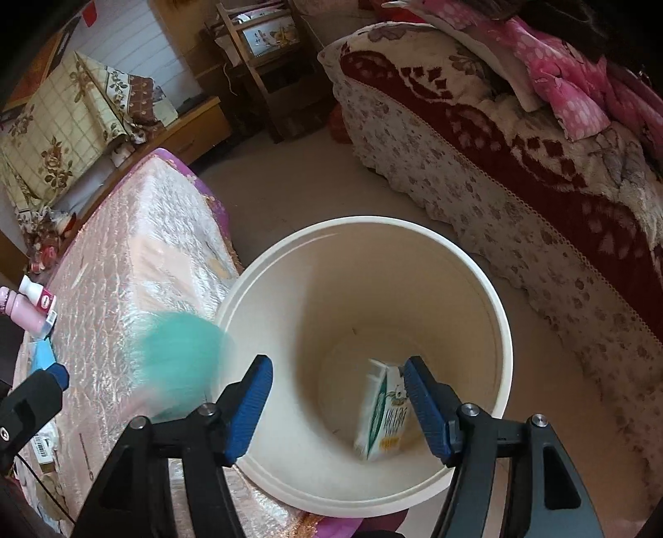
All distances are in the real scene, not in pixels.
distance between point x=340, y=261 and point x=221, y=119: 131.8 cm
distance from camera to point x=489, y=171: 30.9 cm
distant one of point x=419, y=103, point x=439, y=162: point x=439, y=162
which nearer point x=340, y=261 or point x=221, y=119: point x=340, y=261
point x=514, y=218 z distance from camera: 34.3 cm
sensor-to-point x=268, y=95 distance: 90.5 cm
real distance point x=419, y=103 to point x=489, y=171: 18.5 cm
